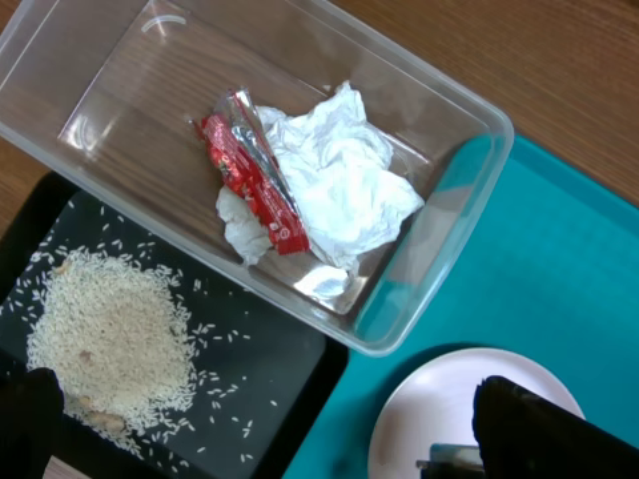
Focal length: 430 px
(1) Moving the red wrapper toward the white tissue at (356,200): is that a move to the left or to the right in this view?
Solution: Right.
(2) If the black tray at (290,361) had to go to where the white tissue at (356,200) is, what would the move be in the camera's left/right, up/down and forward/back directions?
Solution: Right: 5.2 cm; up: 13.4 cm; back: 1.5 cm.
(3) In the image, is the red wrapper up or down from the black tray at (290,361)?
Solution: Up.
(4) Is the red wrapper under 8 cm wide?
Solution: Yes.
